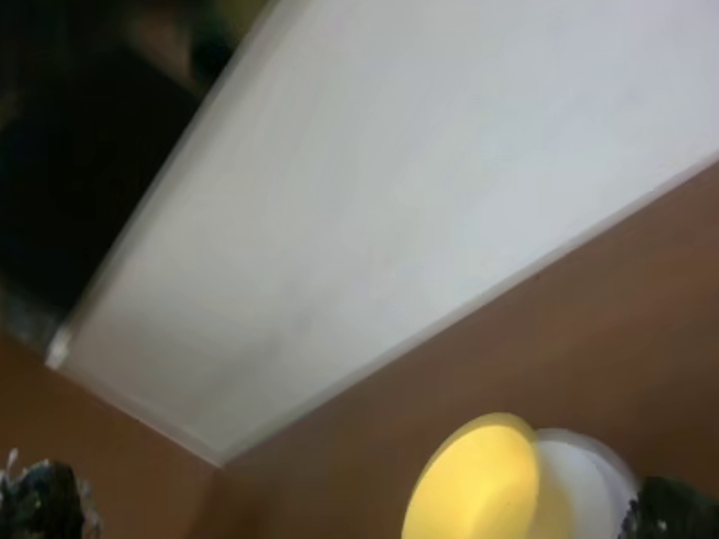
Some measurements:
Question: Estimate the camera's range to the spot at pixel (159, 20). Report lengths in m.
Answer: about 0.650 meters

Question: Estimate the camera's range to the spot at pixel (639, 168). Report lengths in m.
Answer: about 0.552 meters

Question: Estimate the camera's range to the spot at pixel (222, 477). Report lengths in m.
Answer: about 1.039 meters

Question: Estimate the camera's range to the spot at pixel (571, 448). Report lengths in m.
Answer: about 0.379 meters

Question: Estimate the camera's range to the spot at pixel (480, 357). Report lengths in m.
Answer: about 0.612 meters

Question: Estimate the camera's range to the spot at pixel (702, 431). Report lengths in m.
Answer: about 0.358 meters

